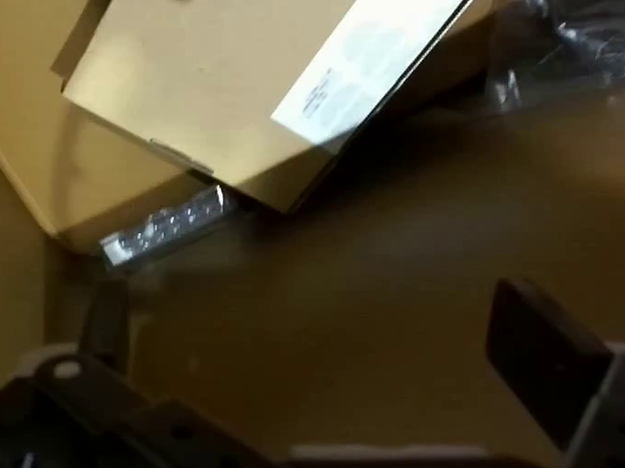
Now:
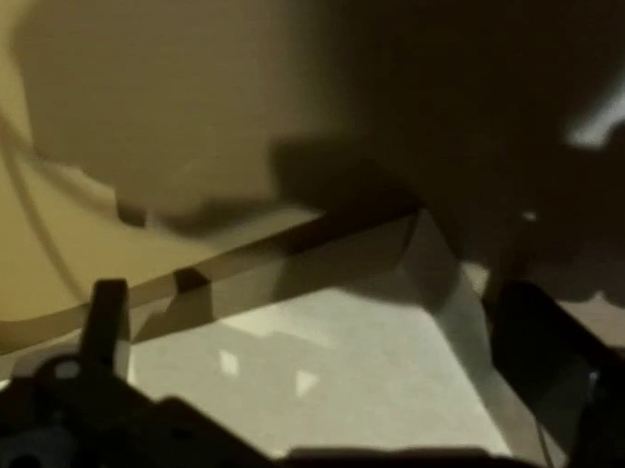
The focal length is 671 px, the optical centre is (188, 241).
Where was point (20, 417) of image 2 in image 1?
on the gripper
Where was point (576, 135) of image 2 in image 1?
out of view
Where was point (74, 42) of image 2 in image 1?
out of view
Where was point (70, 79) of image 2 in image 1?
out of view
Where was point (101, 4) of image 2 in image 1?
out of view
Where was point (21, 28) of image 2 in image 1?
out of view
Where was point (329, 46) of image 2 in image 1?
out of view
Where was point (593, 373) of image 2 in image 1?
on the gripper
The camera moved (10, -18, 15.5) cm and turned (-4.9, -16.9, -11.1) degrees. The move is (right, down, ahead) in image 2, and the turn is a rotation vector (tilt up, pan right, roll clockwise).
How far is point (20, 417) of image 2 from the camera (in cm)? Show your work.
In image 1: it moves with the camera, so can't triangulate
Estimated depth ≈ 11.1 cm
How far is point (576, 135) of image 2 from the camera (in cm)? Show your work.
In image 1: out of view, so can't triangulate
Estimated depth ≈ 15.7 cm
